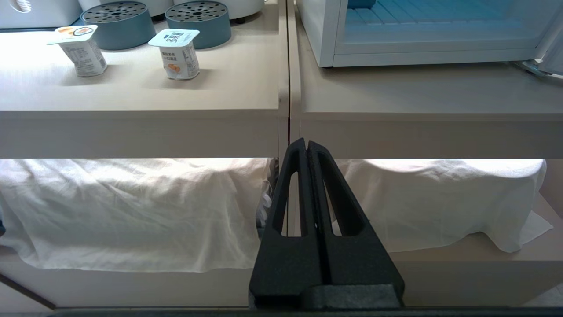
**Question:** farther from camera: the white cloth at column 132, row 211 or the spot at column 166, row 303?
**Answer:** spot at column 166, row 303

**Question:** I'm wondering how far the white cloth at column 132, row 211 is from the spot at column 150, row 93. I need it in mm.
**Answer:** 428

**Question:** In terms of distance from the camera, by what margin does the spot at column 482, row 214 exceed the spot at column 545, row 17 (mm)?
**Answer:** 314

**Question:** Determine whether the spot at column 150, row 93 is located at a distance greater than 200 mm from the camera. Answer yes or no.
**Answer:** yes

